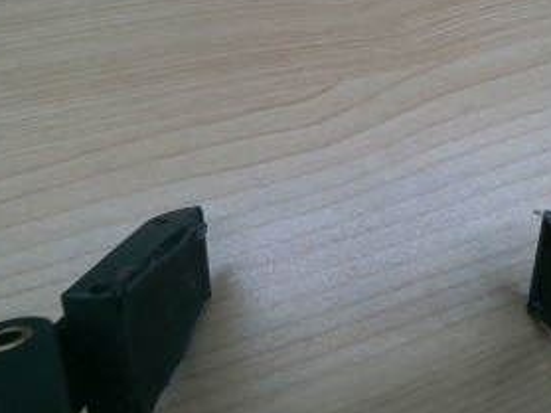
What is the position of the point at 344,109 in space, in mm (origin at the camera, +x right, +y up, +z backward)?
(22, 31, -134)

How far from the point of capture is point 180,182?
127 mm

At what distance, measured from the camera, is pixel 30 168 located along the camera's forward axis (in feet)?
0.44

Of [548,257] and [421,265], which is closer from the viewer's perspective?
[548,257]

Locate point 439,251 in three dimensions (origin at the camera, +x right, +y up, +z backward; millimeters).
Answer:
(44, -12, -110)

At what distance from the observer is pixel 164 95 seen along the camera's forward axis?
143 millimetres

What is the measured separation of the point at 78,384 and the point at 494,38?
15.6 cm

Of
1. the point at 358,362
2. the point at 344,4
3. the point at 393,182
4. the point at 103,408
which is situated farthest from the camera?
the point at 344,4

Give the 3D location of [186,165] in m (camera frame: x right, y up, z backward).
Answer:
(-0.025, 0.012, -0.130)

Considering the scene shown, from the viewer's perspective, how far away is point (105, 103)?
14.3cm

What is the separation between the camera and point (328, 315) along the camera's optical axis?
4.16 inches

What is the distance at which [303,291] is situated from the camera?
10.9 centimetres

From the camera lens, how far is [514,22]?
14.6cm

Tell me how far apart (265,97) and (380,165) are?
4.3 centimetres

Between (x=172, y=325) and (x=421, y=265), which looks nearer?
(x=172, y=325)

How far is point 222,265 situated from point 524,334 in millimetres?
78

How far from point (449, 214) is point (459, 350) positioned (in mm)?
37

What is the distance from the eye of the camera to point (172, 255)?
0.08m

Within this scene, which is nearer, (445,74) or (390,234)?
(390,234)

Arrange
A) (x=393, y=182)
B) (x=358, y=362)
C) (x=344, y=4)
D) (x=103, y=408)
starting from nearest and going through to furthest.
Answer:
(x=103, y=408) → (x=358, y=362) → (x=393, y=182) → (x=344, y=4)

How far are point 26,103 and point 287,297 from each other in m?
0.10

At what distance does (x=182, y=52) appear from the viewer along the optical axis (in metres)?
0.15

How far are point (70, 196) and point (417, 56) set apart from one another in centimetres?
11.7
